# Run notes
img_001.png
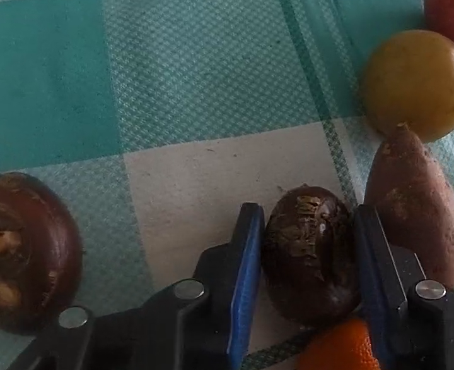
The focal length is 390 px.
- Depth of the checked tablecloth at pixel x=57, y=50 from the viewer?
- Depth: 13.1 cm.
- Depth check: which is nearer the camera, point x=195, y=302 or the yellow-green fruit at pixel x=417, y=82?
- Point x=195, y=302, it seems.
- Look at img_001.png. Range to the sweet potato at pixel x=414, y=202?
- Around 11.4 cm.
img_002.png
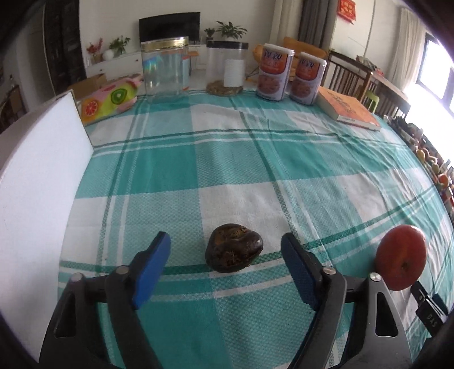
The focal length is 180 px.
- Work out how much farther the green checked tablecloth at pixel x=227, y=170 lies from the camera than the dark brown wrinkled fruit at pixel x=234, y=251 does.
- About 8.1 cm further away.
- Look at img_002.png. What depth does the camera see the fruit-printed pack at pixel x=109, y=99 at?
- Close to 23.7 cm.
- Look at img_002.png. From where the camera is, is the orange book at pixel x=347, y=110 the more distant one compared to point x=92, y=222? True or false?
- true
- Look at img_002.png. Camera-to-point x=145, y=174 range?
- 17.7 cm, roughly.
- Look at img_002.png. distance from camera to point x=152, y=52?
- Point x=152, y=52 sits about 21.6 cm away.
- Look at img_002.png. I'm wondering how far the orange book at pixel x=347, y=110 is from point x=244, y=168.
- Best guess: 33.9 cm.
